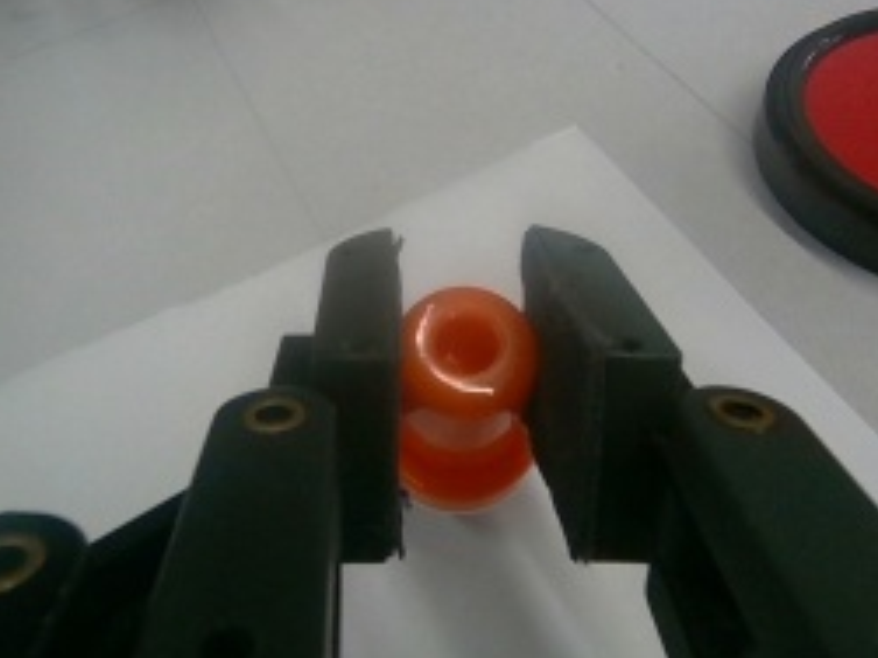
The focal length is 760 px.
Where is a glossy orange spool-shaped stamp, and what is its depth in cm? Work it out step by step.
Position in the image: (470, 355)
Edge pixels: (465, 509), (472, 289)
Apparent size = √((472 − 465)² + (509 − 289)²) = 220 px
Actual size ≈ 2.9 cm
Distance from the camera = focal length × actual size ÷ apparent size = 760 × 2.9 ÷ 220 = 10.0 cm
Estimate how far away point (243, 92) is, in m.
0.195
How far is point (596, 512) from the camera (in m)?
0.075
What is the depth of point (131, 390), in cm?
14.6
